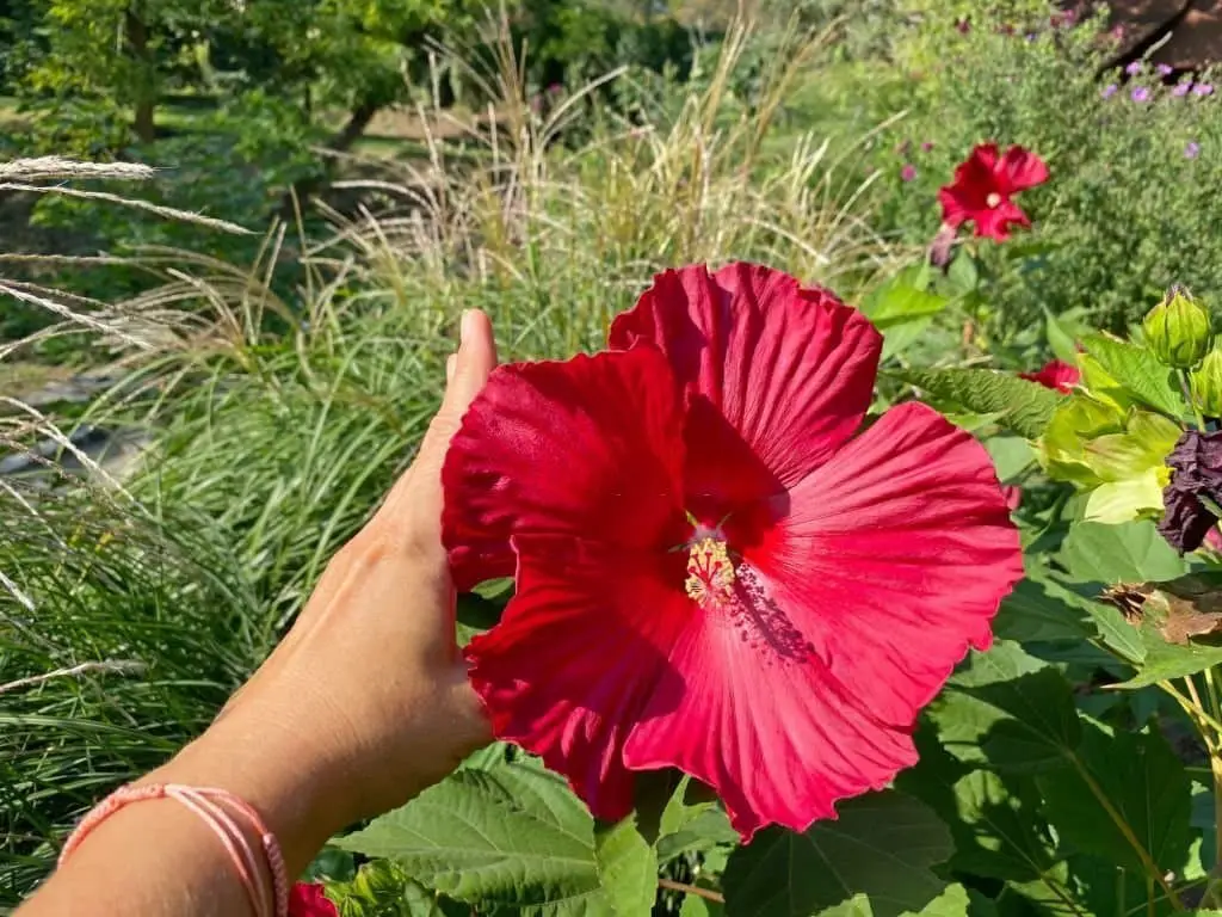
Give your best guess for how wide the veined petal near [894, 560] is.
10.4 centimeters
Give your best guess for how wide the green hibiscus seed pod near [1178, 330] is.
2.2 centimeters
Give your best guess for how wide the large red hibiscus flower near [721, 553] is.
19.2 centimeters
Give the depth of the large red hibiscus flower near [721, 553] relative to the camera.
56.0 centimeters
